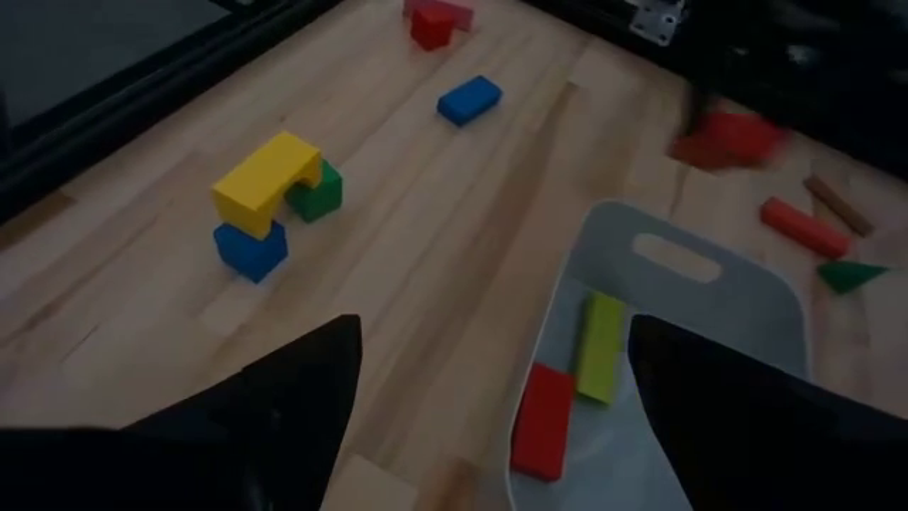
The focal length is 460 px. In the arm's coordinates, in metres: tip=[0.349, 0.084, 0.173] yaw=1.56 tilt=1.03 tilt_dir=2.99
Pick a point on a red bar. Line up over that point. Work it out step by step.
Red bar: pixel (542, 418)
Spot straight below the gripper: (405, 492)
Error right in the picture ≈ 0.073 m
Error up in the picture ≈ 0.037 m
Picture right, in the arm's axes = (cos(yaw), sin(yaw)) = (cos(1.56), sin(1.56)) = (0.011, 1.000)
Picture up, in the arm's axes = (-sin(yaw), cos(yaw)) = (-1.000, 0.011)
Move = error right · picture right + error up · picture up = 0.073 · (0.011, 1.000) + 0.037 · (-1.000, 0.011) = (-0.036, 0.073) m
Target = tip + move = (0.349, 0.084) + (-0.036, 0.073) = (0.313, 0.157) m
Length of the move = √((-0.036)² + 0.073²) = 0.081 m
Lined up to begin with (within 0.02 m)? 0.081 ≥ 0.02, so no
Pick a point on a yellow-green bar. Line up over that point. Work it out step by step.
Yellow-green bar: pixel (599, 345)
Spot straight below the gripper: (405, 492)
Error right in the picture ≈ 0.116 m
Error up in the picture ≈ 0.087 m
Picture right, in the arm's axes = (cos(yaw), sin(yaw)) = (cos(1.56), sin(1.56)) = (0.011, 1.000)
Picture up, in the arm's axes = (-sin(yaw), cos(yaw)) = (-1.000, 0.011)
Move = error right · picture right + error up · picture up = 0.116 · (0.011, 1.000) + 0.087 · (-1.000, 0.011) = (-0.086, 0.117) m
Target = tip + move = (0.349, 0.084) + (-0.086, 0.117) = (0.263, 0.201) m
Length of the move = √((-0.086)² + 0.117²) = 0.145 m
Lined up to begin with (within 0.02 m)? 0.145 ≥ 0.02, so no
